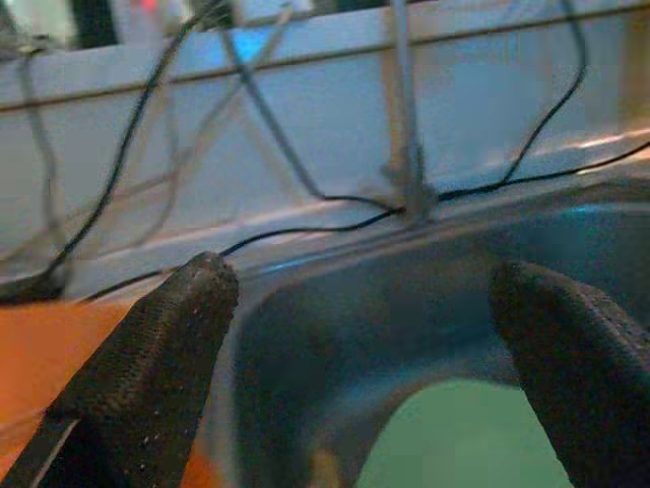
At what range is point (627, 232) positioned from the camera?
44.4cm

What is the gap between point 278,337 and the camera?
0.381m

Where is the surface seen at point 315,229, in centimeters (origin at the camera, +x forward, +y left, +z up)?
(49.3, 1.5, 2.1)

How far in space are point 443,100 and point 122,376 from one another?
1.664ft

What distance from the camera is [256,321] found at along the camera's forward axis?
0.357 metres

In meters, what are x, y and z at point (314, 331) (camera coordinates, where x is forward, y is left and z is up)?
(0.415, 0.013, -0.086)

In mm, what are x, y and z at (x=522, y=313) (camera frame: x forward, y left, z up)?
(88, -42, -14)

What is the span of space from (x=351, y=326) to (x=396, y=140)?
8.85 inches

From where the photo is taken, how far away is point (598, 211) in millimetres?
453

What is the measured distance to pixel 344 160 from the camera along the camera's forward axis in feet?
1.583

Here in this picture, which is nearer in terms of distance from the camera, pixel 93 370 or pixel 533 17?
pixel 93 370

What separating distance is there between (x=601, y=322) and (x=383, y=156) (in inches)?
17.38

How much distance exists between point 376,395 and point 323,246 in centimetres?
17.0

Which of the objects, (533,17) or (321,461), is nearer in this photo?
(321,461)

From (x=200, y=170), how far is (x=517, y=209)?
14.32 inches

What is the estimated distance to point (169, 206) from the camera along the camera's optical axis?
1.487 feet

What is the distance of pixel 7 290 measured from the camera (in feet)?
1.327

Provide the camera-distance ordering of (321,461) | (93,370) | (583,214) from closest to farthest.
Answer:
(93,370) < (321,461) < (583,214)

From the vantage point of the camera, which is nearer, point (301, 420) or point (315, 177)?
point (301, 420)

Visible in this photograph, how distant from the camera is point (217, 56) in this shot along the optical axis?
15.94 inches

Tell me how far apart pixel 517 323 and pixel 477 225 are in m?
0.387

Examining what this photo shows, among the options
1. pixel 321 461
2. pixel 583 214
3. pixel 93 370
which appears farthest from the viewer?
pixel 583 214

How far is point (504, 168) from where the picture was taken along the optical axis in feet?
1.799
